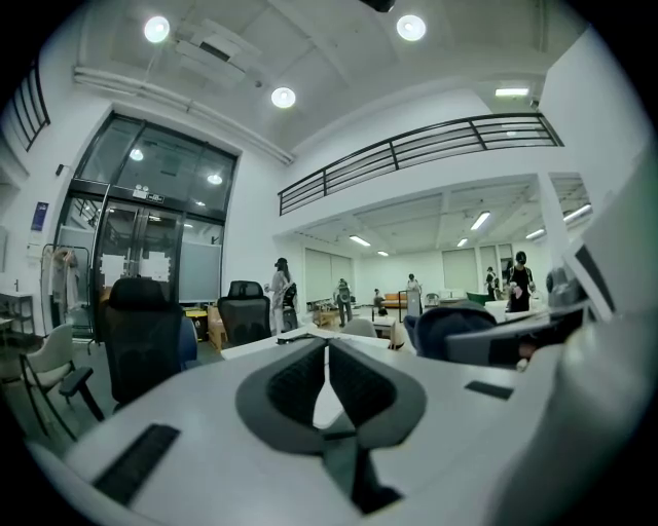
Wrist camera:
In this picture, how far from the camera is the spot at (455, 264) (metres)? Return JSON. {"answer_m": 5.45}
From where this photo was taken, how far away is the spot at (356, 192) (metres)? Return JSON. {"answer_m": 2.52}
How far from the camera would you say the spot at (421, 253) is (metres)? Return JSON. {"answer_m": 5.91}
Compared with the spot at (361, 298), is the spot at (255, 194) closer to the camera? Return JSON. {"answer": true}
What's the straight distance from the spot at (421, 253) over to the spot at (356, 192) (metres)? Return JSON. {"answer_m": 4.90}
